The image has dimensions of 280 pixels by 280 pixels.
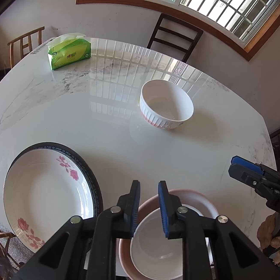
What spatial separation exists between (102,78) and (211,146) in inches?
13.00

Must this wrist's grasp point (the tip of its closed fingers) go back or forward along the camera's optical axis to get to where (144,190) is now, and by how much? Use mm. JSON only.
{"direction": "forward", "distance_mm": 88}

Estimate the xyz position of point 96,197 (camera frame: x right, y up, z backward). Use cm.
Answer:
(-6.0, -7.7, -16.1)

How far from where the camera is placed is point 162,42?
2.604 feet

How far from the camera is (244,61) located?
727 millimetres

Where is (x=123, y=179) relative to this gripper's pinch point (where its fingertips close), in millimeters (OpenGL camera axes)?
(-36, -22, -88)

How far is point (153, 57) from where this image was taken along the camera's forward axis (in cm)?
42.5

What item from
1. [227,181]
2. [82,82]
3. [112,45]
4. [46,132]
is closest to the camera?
[46,132]

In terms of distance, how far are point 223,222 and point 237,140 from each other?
40.1 centimetres

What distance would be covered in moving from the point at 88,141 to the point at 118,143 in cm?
5.6

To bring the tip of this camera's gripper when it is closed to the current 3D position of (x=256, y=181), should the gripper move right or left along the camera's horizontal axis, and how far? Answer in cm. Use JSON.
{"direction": "right", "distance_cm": 11.9}

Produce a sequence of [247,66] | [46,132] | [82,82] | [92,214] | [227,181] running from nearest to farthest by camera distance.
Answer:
[92,214] < [46,132] < [227,181] < [82,82] < [247,66]

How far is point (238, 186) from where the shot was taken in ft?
0.878

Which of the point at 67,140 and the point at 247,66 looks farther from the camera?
the point at 247,66

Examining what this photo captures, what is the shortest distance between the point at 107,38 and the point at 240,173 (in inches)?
46.31

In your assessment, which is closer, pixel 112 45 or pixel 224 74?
pixel 112 45

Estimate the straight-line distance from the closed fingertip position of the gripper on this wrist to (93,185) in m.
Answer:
0.085

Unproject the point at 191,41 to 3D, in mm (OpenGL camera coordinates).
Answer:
(366, 756, -743)

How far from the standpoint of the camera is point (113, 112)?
0.272 meters

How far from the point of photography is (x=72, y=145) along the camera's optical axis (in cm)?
21.9

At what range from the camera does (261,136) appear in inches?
16.77

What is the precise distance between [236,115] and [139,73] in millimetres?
400

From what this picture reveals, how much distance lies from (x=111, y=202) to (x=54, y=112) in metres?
0.217

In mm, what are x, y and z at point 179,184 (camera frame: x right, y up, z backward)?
(75, -85, -235)

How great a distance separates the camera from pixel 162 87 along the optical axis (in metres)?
0.274

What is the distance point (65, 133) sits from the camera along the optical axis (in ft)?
0.739

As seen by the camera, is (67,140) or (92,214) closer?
(92,214)
